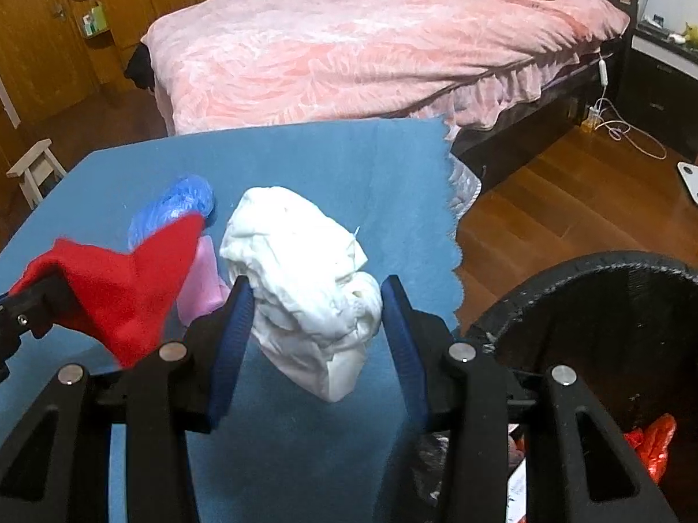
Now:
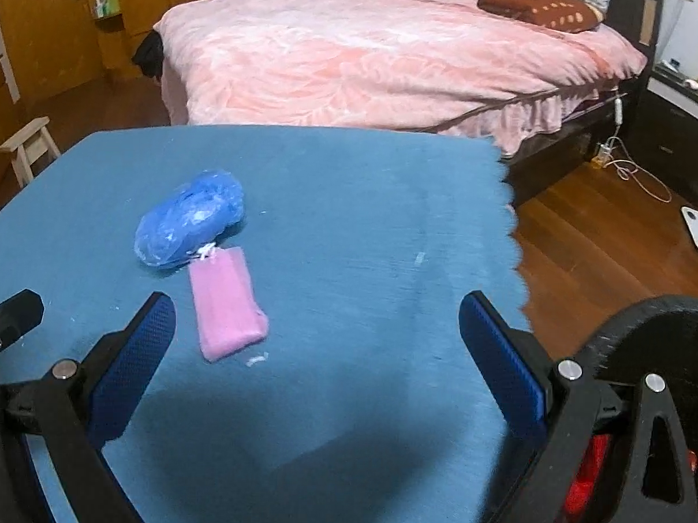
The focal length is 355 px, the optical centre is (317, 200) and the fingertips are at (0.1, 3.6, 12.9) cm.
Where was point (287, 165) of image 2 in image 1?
[254, 163]
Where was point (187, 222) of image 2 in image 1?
[165, 220]
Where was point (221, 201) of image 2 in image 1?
[192, 200]
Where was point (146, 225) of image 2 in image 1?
[135, 225]
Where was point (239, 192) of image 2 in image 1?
[208, 191]
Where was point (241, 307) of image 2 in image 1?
[208, 290]
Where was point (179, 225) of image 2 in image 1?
[159, 224]
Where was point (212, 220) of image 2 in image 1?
[185, 216]
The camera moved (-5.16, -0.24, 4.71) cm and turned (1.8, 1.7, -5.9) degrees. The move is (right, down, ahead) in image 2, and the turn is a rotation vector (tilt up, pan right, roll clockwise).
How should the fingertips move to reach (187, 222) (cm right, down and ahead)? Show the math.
Match in image 1: (165, 220)
Lens distortion: too large to triangulate
Estimated depth ≈ 24.1 cm
Right of the camera ≈ -9.3 cm
Down from the camera ≈ 1.6 cm
From the fingertips = (right, down, depth) − fingertips = (-9.3, 1.6, 24.1) − (0.1, 3.6, 12.9) = (-9.4, -2.0, 11.2) cm
If I closed now, would that point be between the fingertips? no
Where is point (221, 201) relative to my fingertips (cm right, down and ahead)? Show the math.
Match in image 1: (192, 200)
Lens distortion: too large to triangulate
Estimated depth ≈ 25.6 cm
Right of the camera ≈ -7.1 cm
Down from the camera ≈ 0.1 cm
From the fingertips = (right, down, depth) − fingertips = (-7.1, 0.1, 25.6) − (0.1, 3.6, 12.9) = (-7.2, -3.5, 12.7) cm
If I closed now, would that point be between the fingertips? no
